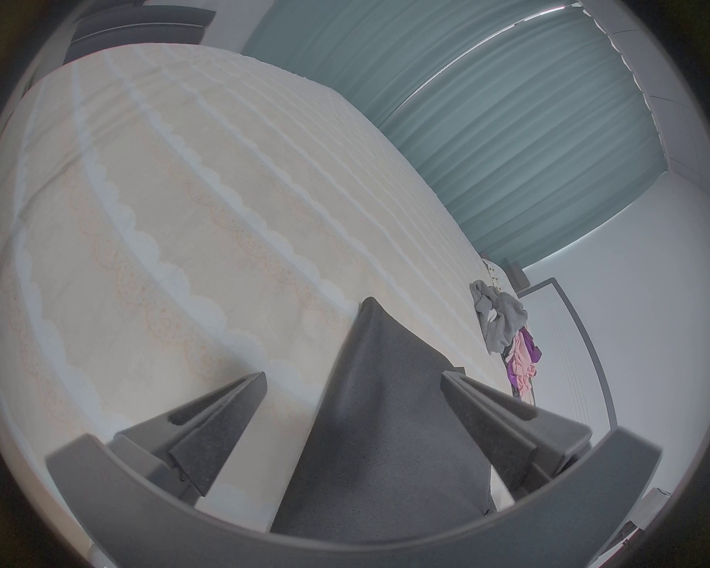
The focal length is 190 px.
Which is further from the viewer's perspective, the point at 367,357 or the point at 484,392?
the point at 367,357

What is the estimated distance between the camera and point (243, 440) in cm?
7.3

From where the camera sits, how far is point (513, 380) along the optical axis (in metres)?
0.49

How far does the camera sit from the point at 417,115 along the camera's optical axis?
3.373 ft

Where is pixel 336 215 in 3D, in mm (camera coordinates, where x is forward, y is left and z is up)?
(214, 21, 79)

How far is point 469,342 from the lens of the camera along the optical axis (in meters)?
0.34

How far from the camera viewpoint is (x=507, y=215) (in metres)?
1.23

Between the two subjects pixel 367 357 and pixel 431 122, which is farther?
pixel 431 122

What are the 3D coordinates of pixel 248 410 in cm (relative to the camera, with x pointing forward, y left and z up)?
(7.0, 4.7, -5.7)

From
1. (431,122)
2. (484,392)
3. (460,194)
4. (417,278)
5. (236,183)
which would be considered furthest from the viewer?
(460,194)

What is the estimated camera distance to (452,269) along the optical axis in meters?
0.46

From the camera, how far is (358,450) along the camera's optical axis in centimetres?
9.6

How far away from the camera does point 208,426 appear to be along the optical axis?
4.4 centimetres

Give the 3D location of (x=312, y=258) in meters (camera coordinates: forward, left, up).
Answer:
(0.162, 0.036, 0.022)

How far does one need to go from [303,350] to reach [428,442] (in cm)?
13.9

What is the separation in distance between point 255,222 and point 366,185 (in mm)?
246

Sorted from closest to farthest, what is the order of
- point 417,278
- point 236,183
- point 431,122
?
point 236,183 < point 417,278 < point 431,122

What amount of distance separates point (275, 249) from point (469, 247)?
1.12 meters

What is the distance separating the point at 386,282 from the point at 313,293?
0.10 meters

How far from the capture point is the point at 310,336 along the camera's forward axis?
5.08 inches

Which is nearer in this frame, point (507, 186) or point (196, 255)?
point (196, 255)

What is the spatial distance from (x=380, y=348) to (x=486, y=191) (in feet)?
5.30

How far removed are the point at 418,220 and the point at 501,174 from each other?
1.29 m
